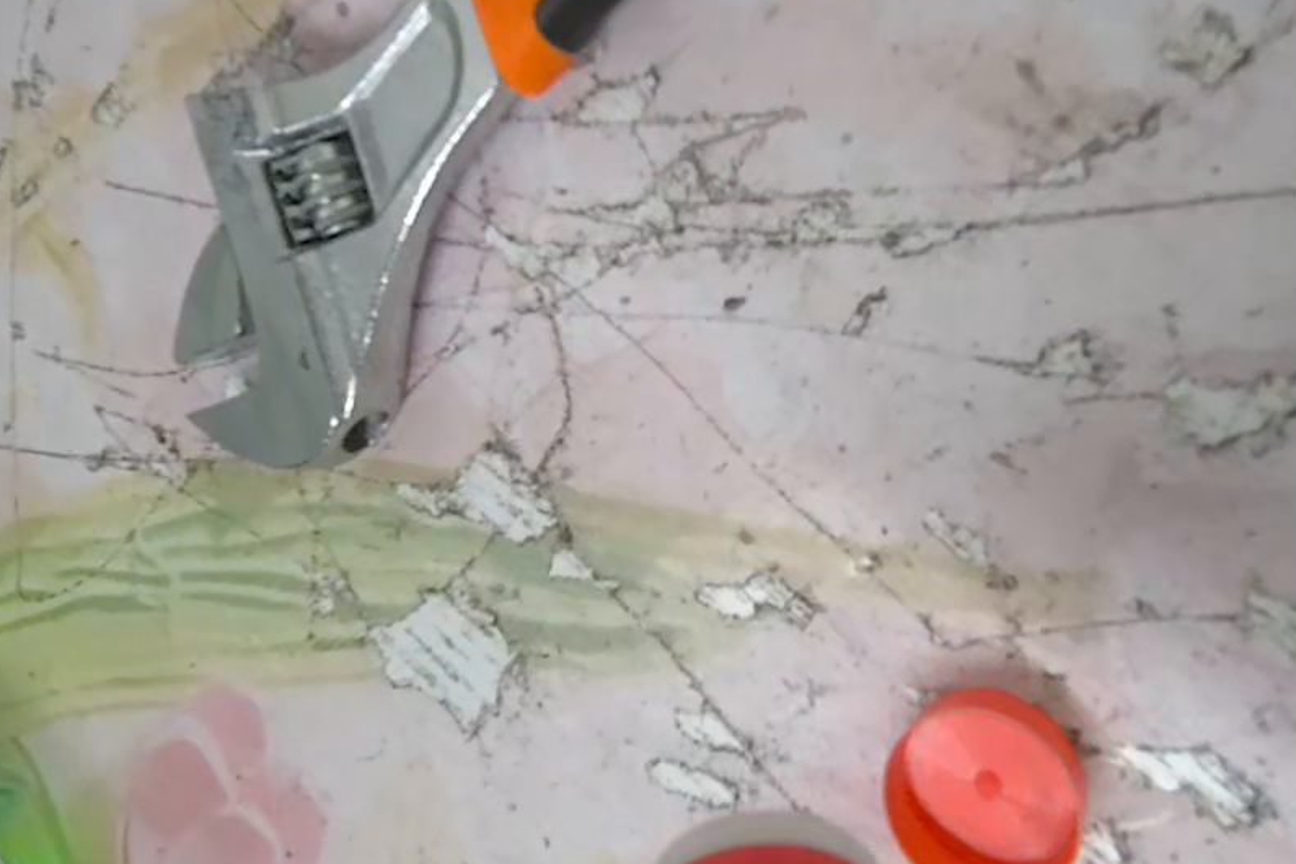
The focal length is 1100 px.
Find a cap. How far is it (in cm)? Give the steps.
Location: (987, 793)
Endpoints: (886, 799), (1086, 799)
Size in the image = 1086 − 886 = 200 px
Real size ≈ 2.7 cm
Distance from the camera = focal length × real size ÷ size in the image = 1100 × 2.7 ÷ 200 = 14.8 cm
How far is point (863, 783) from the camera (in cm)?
15.9
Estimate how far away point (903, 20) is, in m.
0.136
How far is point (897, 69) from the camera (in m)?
0.138
